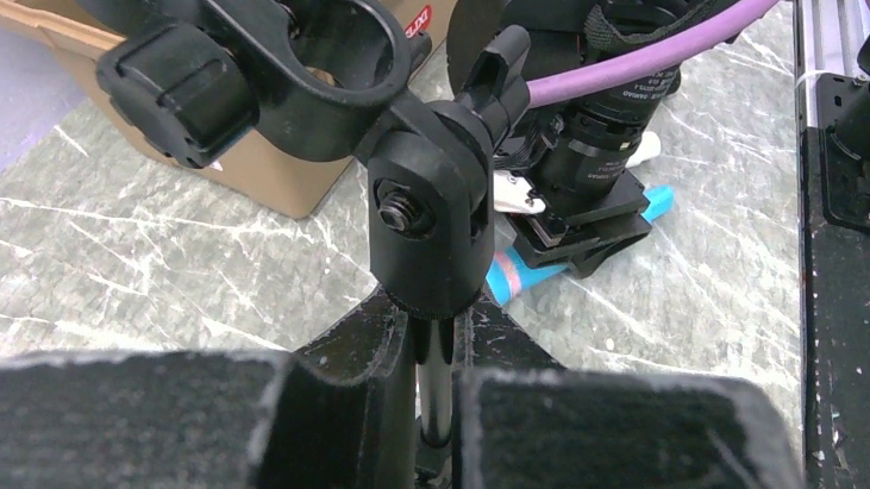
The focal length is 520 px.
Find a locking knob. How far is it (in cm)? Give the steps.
Position in the image: (170, 77)
Edges: (137, 128), (224, 50)
Size in the image = √((224 - 137)² + (128 - 50)²) = 117 px
Actual size ≈ 1.5 cm
Distance from the camera = focal length · actual size / size in the image = 520 · 1.5 / 117 = 6.7 cm
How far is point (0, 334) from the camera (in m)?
0.385
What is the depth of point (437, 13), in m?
0.526
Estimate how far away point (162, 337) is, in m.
0.384
